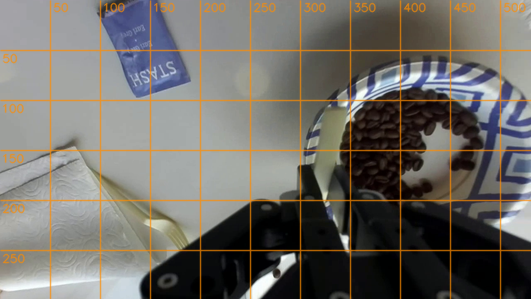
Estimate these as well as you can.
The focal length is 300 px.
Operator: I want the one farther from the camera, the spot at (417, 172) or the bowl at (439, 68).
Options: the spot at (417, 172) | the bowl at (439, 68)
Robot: the spot at (417, 172)
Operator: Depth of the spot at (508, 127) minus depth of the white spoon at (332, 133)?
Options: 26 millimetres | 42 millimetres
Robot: 42 millimetres
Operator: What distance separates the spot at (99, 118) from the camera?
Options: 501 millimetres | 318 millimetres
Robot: 318 millimetres
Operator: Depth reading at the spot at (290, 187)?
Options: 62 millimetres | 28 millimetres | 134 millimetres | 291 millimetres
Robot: 291 millimetres
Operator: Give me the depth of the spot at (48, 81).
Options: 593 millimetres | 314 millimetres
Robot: 314 millimetres
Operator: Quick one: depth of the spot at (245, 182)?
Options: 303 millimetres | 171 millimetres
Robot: 303 millimetres
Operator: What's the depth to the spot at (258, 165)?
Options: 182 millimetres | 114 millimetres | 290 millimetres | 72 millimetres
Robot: 290 millimetres
